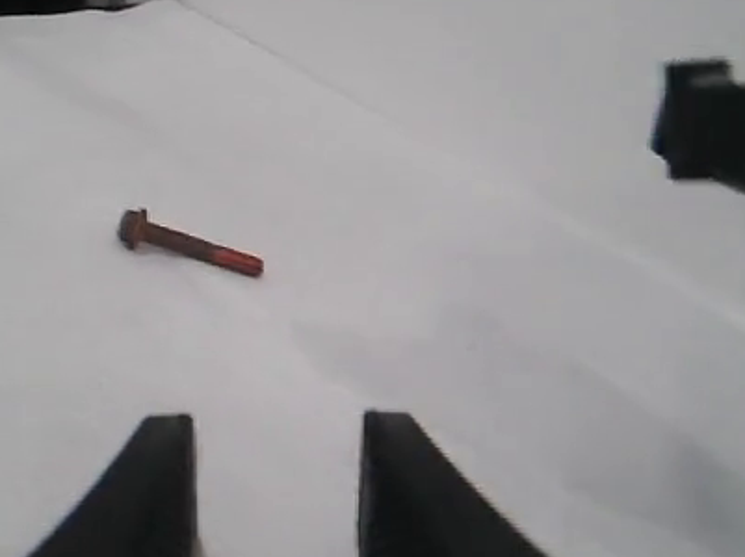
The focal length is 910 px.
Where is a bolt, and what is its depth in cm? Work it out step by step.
Position in the image: (188, 244)
Edge pixels: (120, 225), (261, 258)
Span in the image = √((261 - 120)² + (258 - 225)²) = 145 px
Physical span ≈ 7.1 cm
Depth = focal length × physical span / span in the image = 910 × 7.1 / 145 = 44.6 cm
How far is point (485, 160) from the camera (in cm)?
73.9
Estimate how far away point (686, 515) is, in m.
0.41
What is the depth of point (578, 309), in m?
0.56
